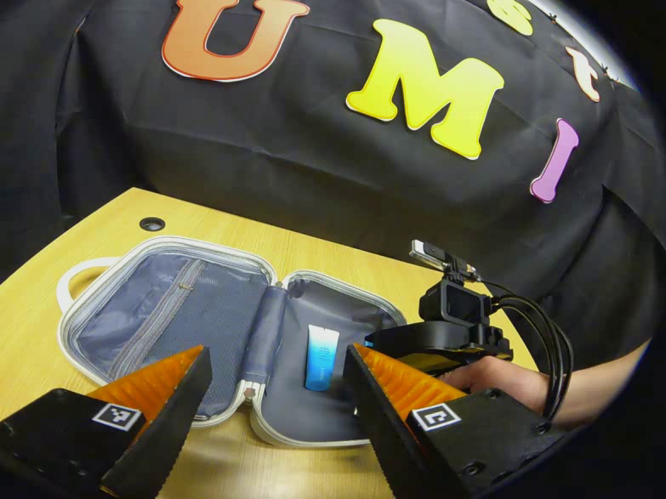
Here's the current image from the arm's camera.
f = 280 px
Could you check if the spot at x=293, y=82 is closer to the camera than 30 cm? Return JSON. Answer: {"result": false}
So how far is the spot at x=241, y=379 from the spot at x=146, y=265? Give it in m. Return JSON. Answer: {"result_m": 0.219}
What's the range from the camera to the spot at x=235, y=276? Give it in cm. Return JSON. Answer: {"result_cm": 37.0}
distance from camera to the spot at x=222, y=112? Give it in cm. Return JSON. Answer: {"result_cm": 47.1}
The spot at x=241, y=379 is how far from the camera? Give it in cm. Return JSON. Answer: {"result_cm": 21.2}
